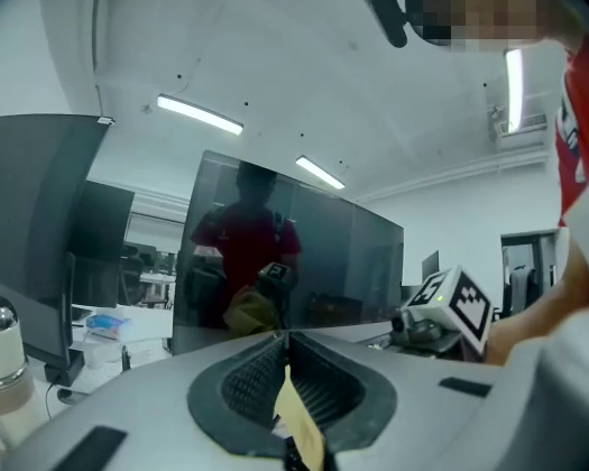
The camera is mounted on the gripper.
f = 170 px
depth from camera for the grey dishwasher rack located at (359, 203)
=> This photo doesn't show any grey dishwasher rack.
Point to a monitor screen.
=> (292, 256)
